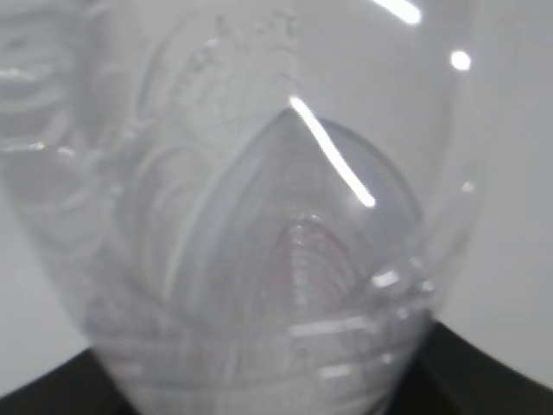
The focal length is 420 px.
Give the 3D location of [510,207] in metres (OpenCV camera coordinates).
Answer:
(0.172, 0.012, 0.317)

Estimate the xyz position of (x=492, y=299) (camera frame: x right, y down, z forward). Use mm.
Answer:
(151, 77, 303)

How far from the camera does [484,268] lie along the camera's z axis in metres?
0.30

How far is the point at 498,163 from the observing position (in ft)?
1.07

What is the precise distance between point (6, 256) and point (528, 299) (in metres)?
0.37

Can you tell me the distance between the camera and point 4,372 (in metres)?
0.29

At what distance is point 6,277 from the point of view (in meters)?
0.29

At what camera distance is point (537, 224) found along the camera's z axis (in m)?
0.32

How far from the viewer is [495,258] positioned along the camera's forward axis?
307 millimetres

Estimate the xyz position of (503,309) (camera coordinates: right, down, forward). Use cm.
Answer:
(15.9, 8.3, 30.3)

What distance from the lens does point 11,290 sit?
291 millimetres

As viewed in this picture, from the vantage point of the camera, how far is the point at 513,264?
0.31 m

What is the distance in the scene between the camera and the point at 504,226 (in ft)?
1.03
